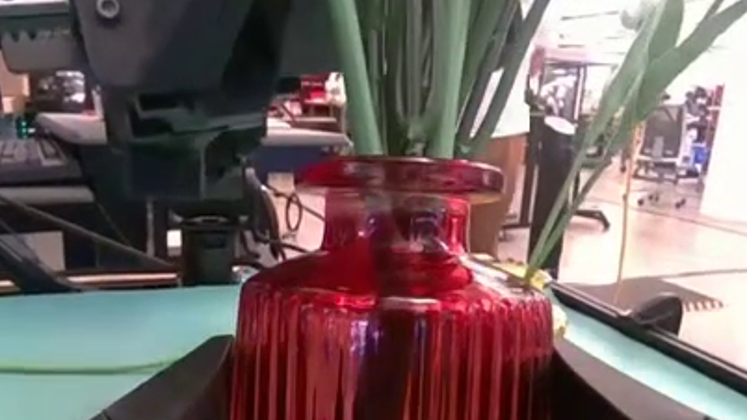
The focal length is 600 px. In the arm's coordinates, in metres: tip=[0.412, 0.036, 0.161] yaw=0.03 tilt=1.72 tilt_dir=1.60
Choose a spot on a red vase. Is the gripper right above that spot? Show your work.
Red vase: pixel (391, 409)
Where the gripper would land: (387, 365)
Error right in the picture ~ -0.003 m
Error up in the picture ~ -0.026 m
Picture right, in the arm's axes = (cos(yaw), sin(yaw)) = (cos(0.03), sin(0.03)) = (1.000, 0.030)
Picture up, in the arm's axes = (-sin(yaw), cos(yaw)) = (-0.030, 1.000)
Move = error right * picture right + error up * picture up = -0.003 * (1.000, 0.030) + (-0.026) * (-0.030, 1.000) = (-0.002, -0.026) m
New position = tip + move = (0.412, 0.036) + (-0.002, -0.026) = (0.410, 0.010) m
Length of the move = sqrt((-0.002)**2 + (-0.026)**2) = 0.026 m
Lined up (within 0.02 m)? 0.026 >= 0.02, so no
